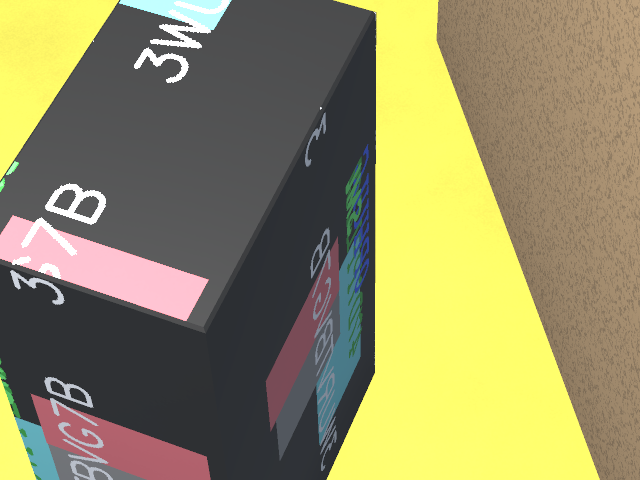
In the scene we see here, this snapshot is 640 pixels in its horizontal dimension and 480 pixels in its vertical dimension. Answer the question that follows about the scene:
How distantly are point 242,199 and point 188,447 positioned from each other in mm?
63

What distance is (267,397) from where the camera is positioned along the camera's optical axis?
39.0 cm

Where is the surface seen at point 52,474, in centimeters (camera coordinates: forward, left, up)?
(41.7, 6.8, -6.0)

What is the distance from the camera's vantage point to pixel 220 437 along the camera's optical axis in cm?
36.2

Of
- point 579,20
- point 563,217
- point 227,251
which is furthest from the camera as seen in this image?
point 563,217

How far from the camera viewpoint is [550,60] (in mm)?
448

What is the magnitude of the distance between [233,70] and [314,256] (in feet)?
0.170

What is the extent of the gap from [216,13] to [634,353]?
14.1 cm

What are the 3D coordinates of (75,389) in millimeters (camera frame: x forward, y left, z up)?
(372, 56, -34)

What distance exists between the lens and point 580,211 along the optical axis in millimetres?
448

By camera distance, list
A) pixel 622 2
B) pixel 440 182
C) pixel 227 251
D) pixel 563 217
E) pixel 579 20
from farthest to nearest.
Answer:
pixel 440 182 → pixel 563 217 → pixel 579 20 → pixel 622 2 → pixel 227 251

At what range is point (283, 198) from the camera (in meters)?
0.352

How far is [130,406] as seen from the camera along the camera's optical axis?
1.206 feet

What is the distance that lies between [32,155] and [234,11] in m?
0.060

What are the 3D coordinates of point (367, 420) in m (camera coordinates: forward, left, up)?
(0.499, -0.014, -0.055)

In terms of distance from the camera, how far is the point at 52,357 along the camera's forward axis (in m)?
0.364

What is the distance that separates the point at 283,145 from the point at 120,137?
36mm

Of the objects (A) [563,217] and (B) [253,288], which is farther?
(A) [563,217]

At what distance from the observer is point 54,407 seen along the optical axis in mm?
384

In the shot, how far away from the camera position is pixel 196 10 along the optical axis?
37.9 centimetres

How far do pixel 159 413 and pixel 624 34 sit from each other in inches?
5.45

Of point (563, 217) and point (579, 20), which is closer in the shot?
point (579, 20)
